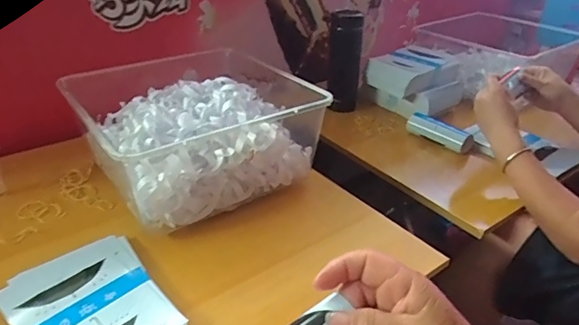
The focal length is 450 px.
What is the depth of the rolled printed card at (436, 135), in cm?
86.5
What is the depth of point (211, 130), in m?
0.59
